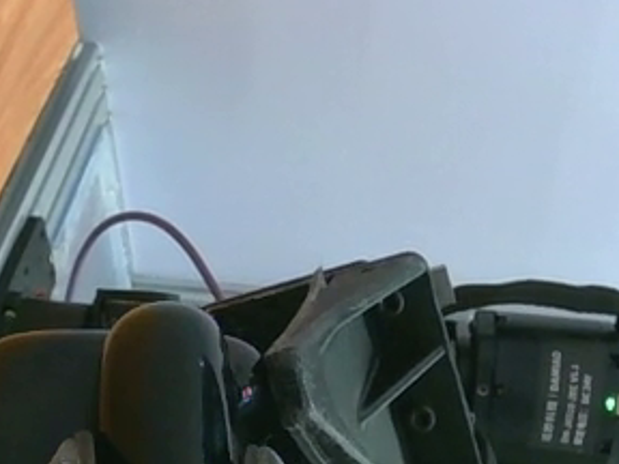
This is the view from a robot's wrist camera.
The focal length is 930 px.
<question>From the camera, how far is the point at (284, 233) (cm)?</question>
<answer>That's 94.1 cm.</answer>
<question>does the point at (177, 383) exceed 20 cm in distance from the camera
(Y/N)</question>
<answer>N</answer>
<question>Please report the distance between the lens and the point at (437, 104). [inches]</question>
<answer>Maybe 32.8 in.</answer>
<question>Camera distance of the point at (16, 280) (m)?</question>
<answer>Close to 0.632 m.</answer>
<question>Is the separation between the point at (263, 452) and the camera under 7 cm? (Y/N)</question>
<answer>N</answer>
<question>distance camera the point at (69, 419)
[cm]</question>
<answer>Roughly 14.7 cm.</answer>
